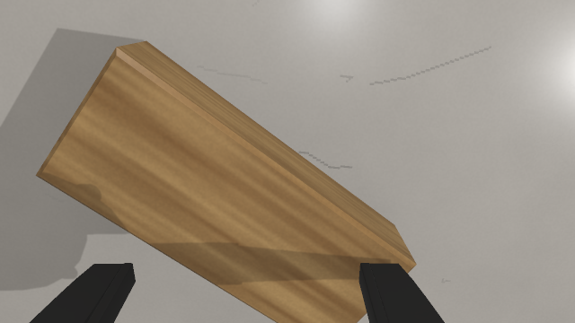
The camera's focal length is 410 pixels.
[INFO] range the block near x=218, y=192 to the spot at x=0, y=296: 9.2 cm
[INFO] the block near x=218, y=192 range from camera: 9.6 cm
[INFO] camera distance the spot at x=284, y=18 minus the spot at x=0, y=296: -2.7 cm
